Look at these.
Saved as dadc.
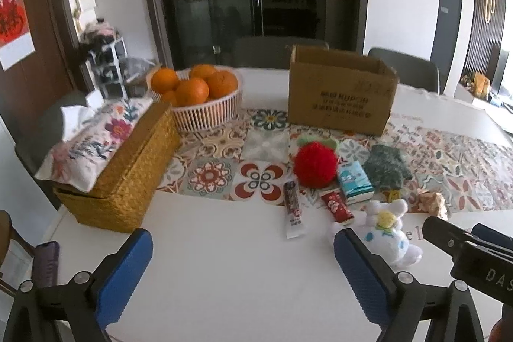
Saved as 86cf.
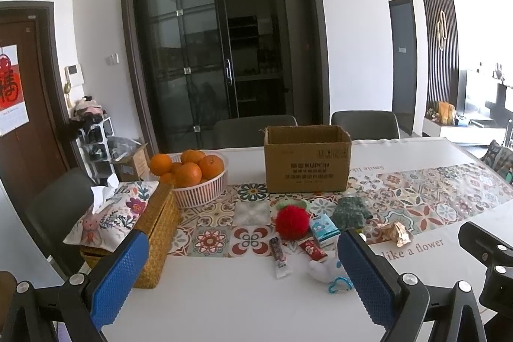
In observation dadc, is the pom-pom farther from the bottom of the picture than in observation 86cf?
yes

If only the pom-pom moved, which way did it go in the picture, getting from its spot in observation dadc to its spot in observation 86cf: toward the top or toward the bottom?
toward the bottom

